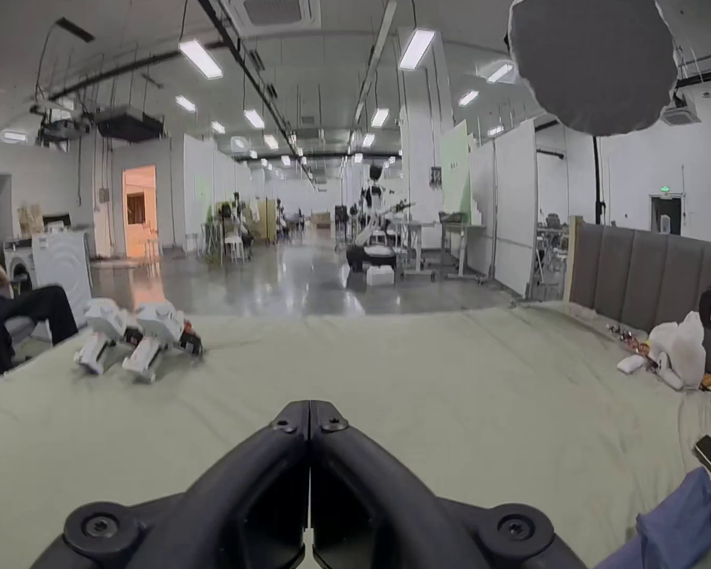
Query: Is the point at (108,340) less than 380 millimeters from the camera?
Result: No.
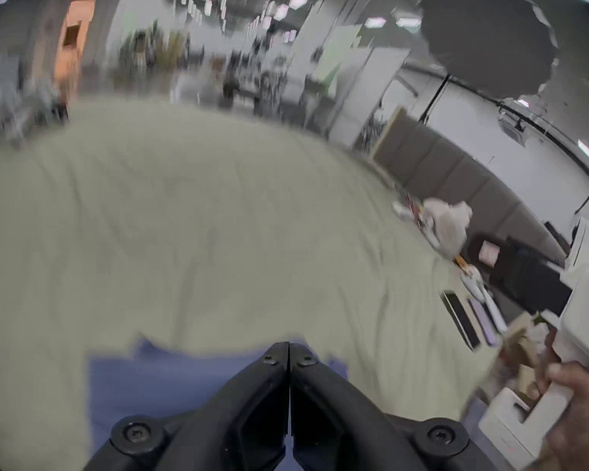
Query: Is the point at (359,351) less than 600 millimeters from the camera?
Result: Yes.
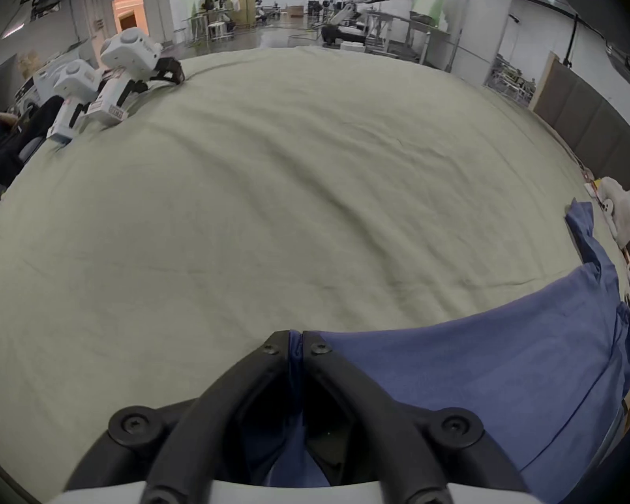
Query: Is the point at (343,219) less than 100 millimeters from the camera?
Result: No.
